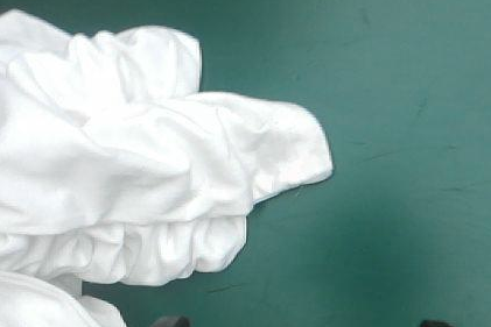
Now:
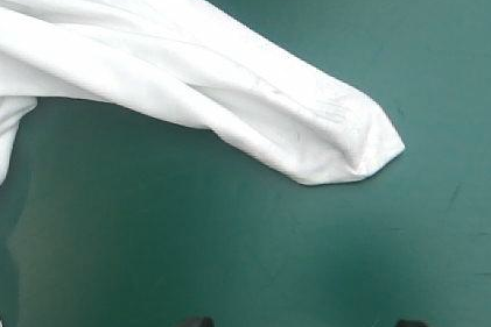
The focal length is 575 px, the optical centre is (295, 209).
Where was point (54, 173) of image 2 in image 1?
hidden
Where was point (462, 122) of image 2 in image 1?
[430, 31]
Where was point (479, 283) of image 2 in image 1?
[443, 199]
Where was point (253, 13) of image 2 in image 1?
out of view
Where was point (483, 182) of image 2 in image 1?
[450, 93]
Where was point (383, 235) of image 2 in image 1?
[345, 150]
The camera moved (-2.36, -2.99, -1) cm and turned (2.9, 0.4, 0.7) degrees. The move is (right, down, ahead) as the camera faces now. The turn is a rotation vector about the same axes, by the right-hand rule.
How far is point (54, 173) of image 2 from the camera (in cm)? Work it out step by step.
Same point in image 1: hidden, so can't triangulate
Depth by eye: about 33.4 cm
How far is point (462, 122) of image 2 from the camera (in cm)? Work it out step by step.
Same point in image 1: (430, 31)
Lens distortion: small
Corrected for the turn = (430, 31) rotated by (-2.9, -0.4, -0.7) degrees = (422, 61)
Shift in y = 61 - 122 = -61 px
Pixels from centre = 61 - 209 = -148 px
Depth = (focal length * move down - pixels from centre * move ahead) / shift = (575 * (-2.99) - (-148) * (-1)) / (-61) = (-1719.25 - 148) / (-61) = -1867.25 / (-61) = 30.6 cm
